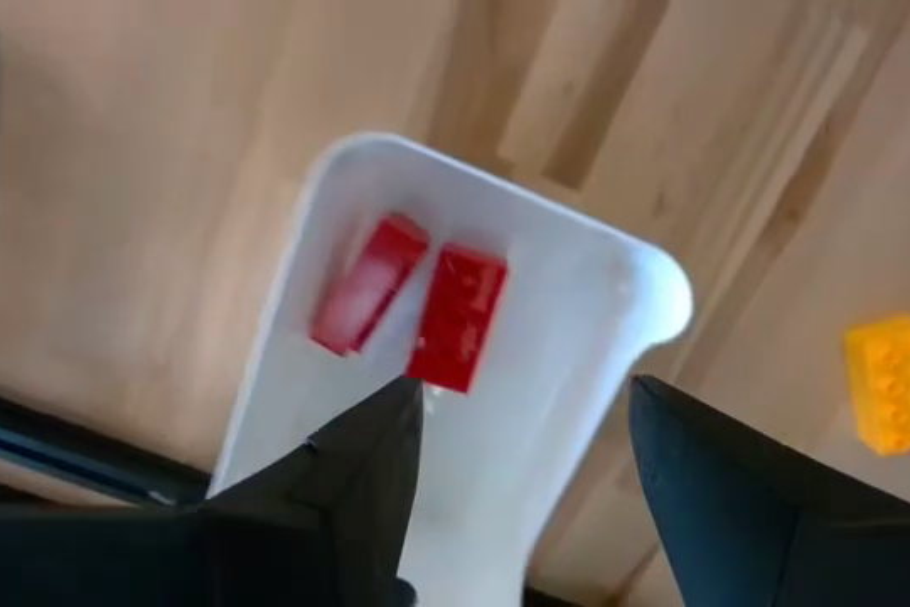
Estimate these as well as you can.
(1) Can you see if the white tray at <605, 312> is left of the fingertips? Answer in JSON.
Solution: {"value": false}
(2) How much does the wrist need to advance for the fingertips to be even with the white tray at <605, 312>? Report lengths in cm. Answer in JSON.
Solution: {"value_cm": 16.2}
